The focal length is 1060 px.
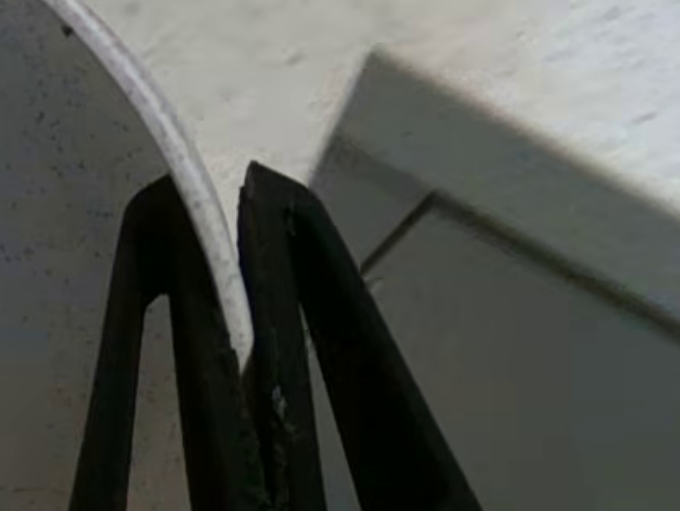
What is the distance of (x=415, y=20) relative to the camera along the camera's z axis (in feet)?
0.92

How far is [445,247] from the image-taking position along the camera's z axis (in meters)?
0.36

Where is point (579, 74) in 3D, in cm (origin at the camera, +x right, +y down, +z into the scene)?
(6.0, -4.7, 29.2)

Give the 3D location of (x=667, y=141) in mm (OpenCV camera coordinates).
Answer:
(82, -29, 292)

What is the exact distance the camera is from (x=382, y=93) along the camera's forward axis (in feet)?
0.93

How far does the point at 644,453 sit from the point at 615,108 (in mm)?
186

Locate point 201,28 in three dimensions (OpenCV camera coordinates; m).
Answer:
(-0.034, -0.055, 0.254)

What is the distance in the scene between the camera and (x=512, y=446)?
46.0cm

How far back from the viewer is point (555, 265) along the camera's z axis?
0.35 metres

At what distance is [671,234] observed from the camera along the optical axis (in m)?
0.29

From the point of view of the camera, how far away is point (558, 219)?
30.0 cm

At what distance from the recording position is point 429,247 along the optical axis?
36.4 cm

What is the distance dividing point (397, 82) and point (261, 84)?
41 mm

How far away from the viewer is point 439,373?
0.43 m

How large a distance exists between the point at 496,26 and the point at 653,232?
0.07 metres
